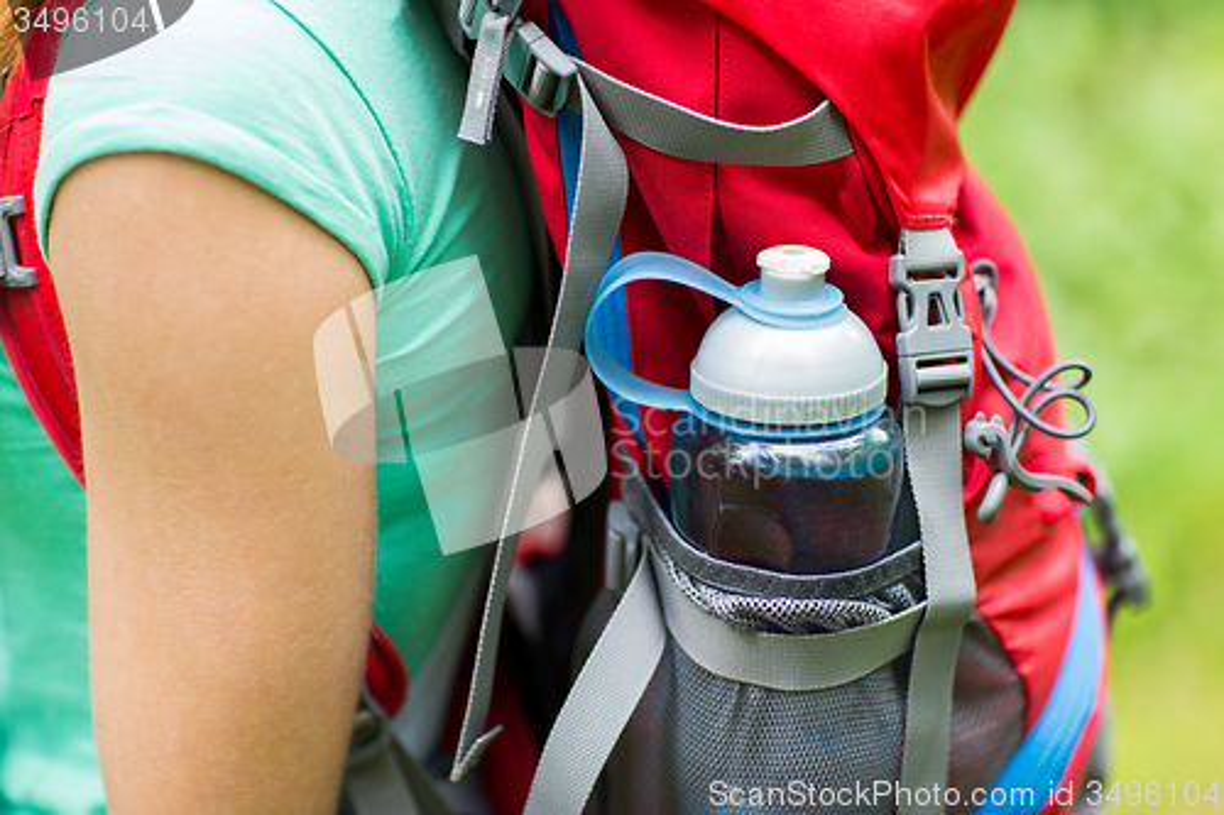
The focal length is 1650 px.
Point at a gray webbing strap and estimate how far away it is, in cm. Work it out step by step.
Location: (549, 383)
Endpoints: (456, 779), (593, 104)
Span in pixels = √((593 − 456)² + (779 − 104)²) = 689 px
Physical span ≈ 22.5 cm
Distance from the camera = focal length × physical span ÷ span in pixels = 1650 × 22.5 ÷ 689 = 53.9 cm
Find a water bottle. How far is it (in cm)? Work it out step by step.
Location: (774, 419)
Endpoints: (694, 265), (833, 571)
Span in pixels = √((833 − 694)² + (571 − 265)²) = 336 px
Physical span ≈ 11.1 cm
Distance from the camera = focal length × physical span ÷ span in pixels = 1650 × 11.1 ÷ 336 = 54.5 cm
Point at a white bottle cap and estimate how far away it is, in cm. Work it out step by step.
Location: (789, 356)
Endpoints: (694, 360), (877, 348)
Span in pixels = √((877 − 694)² + (360 − 348)²) = 183 px
Physical span ≈ 5.9 cm
Distance from the camera = focal length × physical span ÷ span in pixels = 1650 × 5.9 ÷ 183 = 53.2 cm
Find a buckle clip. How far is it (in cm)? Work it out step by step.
Location: (931, 331)
Endpoints: (924, 258), (941, 405)
Span in pixels = √((941 − 924)² + (405 − 258)²) = 148 px
Physical span ≈ 4.9 cm
Distance from the camera = focal length × physical span ÷ span in pixels = 1650 × 4.9 ÷ 148 = 54.6 cm
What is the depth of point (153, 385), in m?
0.490
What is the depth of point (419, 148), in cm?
53.7
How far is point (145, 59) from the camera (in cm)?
48.9
